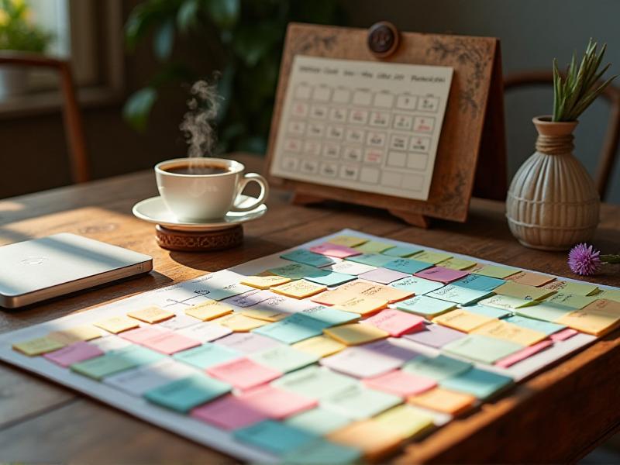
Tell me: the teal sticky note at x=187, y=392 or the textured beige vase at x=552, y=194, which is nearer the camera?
The teal sticky note
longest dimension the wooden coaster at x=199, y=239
Roughly 0.09 metres
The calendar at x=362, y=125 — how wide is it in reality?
Roughly 0.20 metres
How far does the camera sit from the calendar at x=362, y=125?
Roughly 1.51 metres
